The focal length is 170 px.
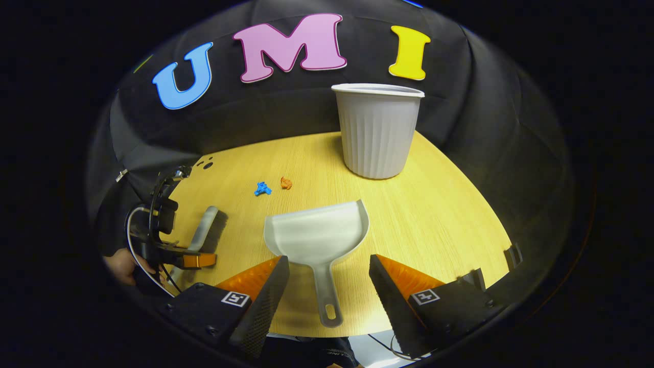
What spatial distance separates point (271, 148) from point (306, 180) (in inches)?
10.94

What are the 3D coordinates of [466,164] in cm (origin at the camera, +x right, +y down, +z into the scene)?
(58.5, -11.4, 49.5)

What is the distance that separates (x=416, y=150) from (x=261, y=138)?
603 millimetres

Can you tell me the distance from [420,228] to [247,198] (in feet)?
1.385

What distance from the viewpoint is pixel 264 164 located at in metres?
0.513

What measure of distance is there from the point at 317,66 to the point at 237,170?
1.588 feet

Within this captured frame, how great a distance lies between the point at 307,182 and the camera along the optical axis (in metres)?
0.422

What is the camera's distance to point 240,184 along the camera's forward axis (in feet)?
1.467

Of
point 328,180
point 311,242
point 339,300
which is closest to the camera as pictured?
point 339,300

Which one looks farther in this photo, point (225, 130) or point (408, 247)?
point (225, 130)

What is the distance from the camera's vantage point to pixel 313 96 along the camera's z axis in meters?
0.489

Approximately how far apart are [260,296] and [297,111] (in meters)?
0.613

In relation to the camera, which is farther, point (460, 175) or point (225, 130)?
point (225, 130)

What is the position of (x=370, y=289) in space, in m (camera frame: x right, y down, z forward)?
(0.067, 0.180, 0.205)

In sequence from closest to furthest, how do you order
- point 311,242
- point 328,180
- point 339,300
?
point 339,300
point 311,242
point 328,180

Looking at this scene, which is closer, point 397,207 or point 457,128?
point 397,207

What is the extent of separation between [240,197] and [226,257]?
0.194 meters

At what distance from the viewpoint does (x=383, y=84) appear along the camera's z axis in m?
0.440

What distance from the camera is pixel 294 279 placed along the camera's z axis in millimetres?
230

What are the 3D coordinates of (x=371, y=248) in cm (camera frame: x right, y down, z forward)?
(7.6, 12.0, 26.3)

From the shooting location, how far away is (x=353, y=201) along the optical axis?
1.171 ft

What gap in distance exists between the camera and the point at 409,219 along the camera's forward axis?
0.299 m

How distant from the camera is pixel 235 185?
0.446 metres
